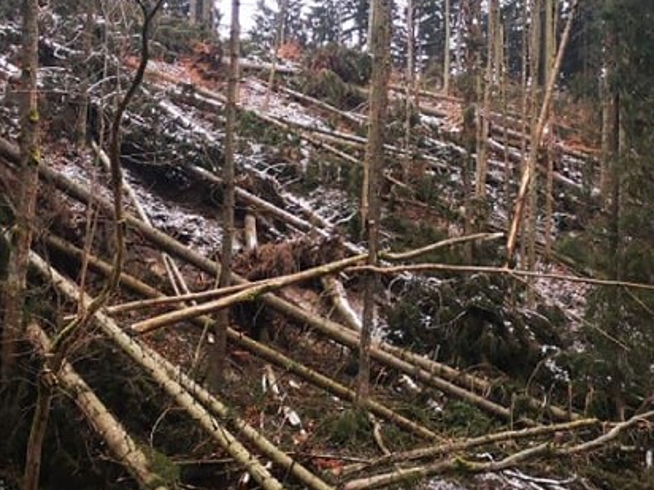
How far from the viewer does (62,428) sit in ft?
26.2

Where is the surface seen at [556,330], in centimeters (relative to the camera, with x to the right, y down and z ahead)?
(362, 135, 1355)

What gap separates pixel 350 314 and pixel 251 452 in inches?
212

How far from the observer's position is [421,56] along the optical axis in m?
41.8

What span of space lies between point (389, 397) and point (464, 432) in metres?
2.12

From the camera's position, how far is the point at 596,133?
2420 cm

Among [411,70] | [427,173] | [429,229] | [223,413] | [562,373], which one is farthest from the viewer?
[411,70]

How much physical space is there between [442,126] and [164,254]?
1280 centimetres

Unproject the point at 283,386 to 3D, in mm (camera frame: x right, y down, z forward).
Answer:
(-552, 1834, 11405)

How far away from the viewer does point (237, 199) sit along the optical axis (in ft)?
51.5

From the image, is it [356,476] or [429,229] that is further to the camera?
[429,229]

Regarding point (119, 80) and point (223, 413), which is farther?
point (119, 80)

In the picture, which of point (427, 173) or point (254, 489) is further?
point (427, 173)

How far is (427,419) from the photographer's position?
1069 centimetres

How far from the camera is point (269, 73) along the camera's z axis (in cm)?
2518

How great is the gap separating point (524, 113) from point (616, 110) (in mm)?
7313

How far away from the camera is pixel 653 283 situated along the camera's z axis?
12.5 meters

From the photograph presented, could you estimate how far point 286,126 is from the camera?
1979cm

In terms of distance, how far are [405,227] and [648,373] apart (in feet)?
19.8

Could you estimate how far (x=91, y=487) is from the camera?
8.02m

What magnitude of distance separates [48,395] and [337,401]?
541 centimetres

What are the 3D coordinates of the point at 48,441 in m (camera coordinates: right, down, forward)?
(-2.47, 1.76, 8.04)

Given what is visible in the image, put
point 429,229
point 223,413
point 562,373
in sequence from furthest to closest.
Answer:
point 429,229 > point 562,373 > point 223,413
